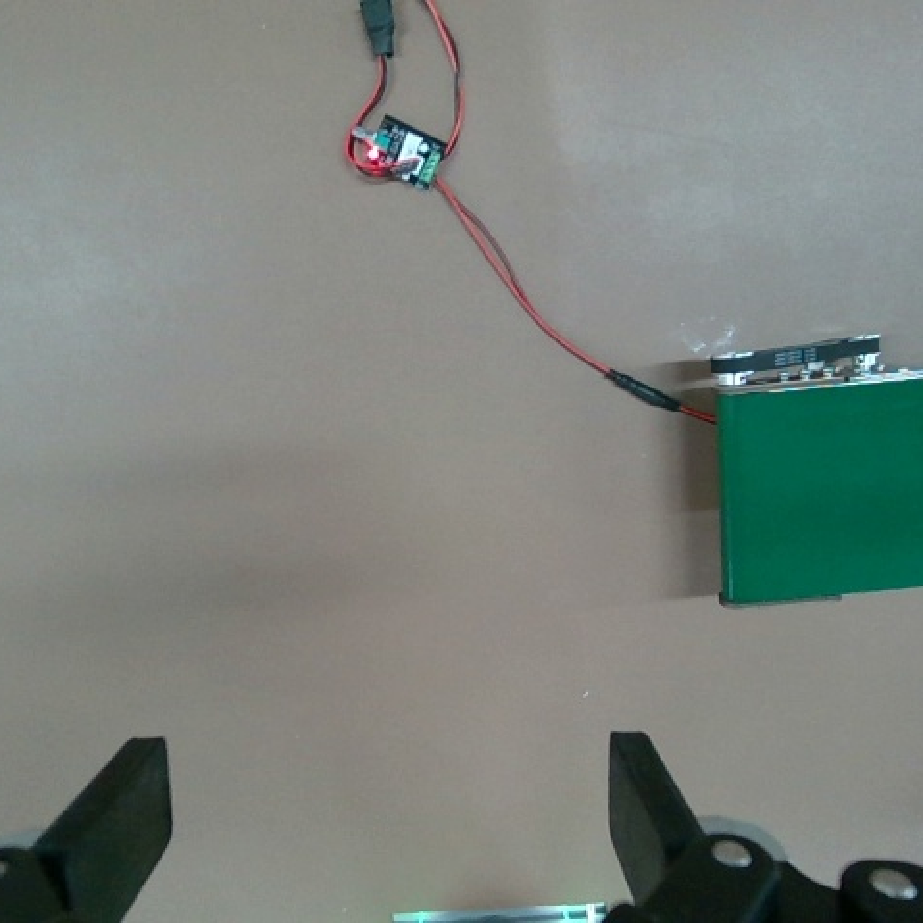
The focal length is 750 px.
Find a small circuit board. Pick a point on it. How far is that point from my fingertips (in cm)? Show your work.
Where the fingertips would meet: pixel (393, 751), depth ≈ 16.4 cm
Small circuit board: pixel (402, 145), depth ≈ 52.2 cm
Ahead = object depth - fingertip depth = 52.2 - 16.4 = 35.8 cm
Right of the fingertips ≈ -1.6 cm
Down from the fingertips ≈ -29.1 cm
Total distance = sqrt(ahead^2 + right^2 + down^2) = sqrt(35.8^2 + (-1.6)^2 + (-29.1)^2) = 46.2 cm
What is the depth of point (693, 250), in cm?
53.9
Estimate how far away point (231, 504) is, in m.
0.595
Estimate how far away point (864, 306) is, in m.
0.542
